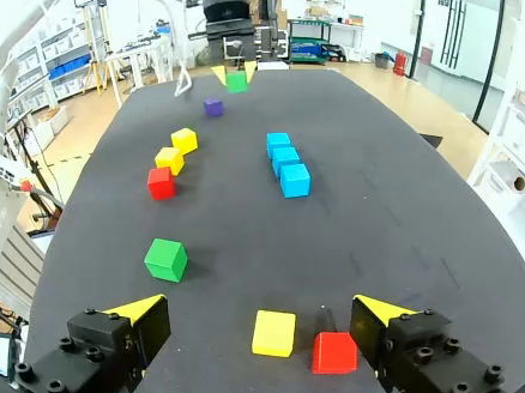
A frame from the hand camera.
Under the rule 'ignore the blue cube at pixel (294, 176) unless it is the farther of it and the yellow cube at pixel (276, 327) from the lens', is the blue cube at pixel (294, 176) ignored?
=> no
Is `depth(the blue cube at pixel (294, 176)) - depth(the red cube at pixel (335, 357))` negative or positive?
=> positive
